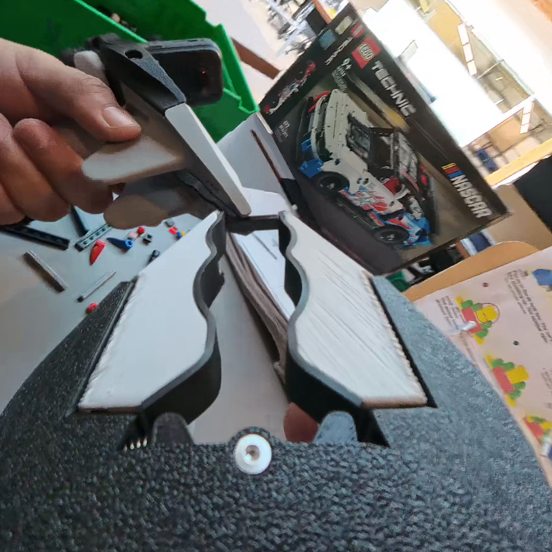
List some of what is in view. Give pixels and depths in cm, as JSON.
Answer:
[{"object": "set box", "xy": [383, 144], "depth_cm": 54.9}, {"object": "open booklet", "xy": [266, 278], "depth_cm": 37.7}]

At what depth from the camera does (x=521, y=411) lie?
0.48 m

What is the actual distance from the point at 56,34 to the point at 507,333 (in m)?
0.64

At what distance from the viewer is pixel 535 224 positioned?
1391mm

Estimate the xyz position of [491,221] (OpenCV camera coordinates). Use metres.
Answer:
(0.306, -0.083, 0.482)

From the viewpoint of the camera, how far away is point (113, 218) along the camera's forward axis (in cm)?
15.9

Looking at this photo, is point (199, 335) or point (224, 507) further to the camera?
point (199, 335)

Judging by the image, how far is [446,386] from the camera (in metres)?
0.07

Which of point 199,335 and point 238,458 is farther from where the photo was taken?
point 199,335

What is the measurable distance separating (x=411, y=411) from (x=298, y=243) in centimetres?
6.1

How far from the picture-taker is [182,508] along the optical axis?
0.158 feet

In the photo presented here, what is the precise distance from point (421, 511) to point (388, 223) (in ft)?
1.80

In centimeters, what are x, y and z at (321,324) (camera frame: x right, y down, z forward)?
(1.1, 1.1, 8.3)

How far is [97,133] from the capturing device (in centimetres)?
14.1

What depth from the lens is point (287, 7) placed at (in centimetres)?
433.1

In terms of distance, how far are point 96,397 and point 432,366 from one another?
2.77 inches

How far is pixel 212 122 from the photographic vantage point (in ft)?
1.36
